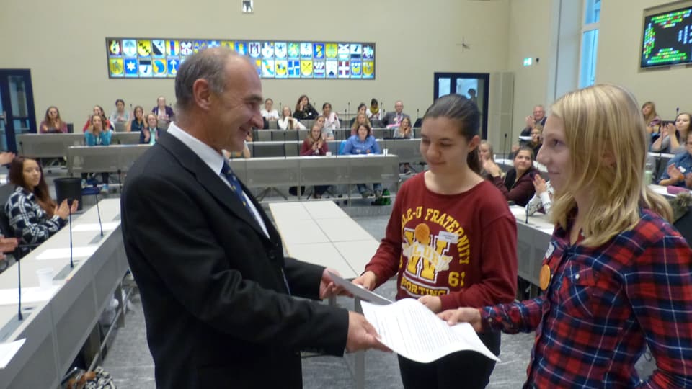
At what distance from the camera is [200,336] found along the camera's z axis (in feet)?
3.53

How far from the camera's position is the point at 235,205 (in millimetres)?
1103

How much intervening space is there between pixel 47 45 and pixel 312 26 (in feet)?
19.5

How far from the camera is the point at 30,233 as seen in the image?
140 inches

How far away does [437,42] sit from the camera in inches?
486

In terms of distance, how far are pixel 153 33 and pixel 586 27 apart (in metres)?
9.52

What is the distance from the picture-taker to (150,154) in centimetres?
109

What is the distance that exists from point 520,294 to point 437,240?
2584mm

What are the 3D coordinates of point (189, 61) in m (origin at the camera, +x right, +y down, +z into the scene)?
(-0.36, -0.31, 1.13)

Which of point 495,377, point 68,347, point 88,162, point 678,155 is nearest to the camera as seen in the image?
point 68,347

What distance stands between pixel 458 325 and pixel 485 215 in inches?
12.8

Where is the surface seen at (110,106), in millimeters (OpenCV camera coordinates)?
(-5430, -2021, 11211)

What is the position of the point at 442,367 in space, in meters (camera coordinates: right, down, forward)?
(0.27, 0.49, 1.37)

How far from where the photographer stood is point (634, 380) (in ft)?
3.05

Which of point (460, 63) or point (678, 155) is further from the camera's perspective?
point (460, 63)

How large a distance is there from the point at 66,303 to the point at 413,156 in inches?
255

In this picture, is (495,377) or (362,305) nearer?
(362,305)

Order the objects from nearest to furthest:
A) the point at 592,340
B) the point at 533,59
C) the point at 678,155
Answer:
the point at 592,340 < the point at 678,155 < the point at 533,59

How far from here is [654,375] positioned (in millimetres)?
841

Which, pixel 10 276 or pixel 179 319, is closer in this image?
pixel 179 319

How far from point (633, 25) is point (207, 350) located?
963 centimetres

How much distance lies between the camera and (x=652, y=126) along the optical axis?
730 cm

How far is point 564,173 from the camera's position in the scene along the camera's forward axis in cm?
98
